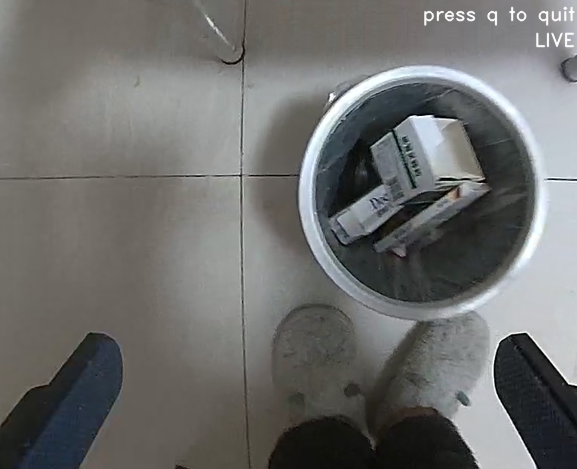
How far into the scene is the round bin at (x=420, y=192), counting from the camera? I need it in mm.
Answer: 435
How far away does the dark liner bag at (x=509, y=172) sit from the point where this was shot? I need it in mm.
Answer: 425
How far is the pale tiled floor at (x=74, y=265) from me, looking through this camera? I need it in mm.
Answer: 682
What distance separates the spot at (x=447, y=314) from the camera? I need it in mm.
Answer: 401
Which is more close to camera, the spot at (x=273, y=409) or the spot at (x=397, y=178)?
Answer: spot at (x=397, y=178)
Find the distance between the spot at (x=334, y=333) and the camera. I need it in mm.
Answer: 641
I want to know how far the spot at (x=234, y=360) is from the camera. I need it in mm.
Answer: 682
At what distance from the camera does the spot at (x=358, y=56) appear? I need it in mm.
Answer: 621
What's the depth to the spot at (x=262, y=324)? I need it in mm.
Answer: 673
